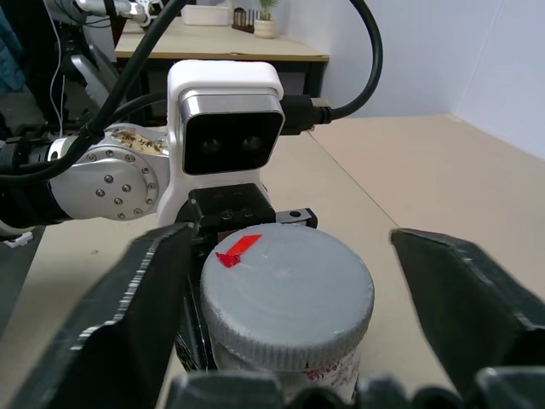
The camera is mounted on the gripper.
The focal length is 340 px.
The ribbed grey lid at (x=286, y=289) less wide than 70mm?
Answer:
Yep.
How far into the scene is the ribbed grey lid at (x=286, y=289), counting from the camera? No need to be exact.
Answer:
9cm.
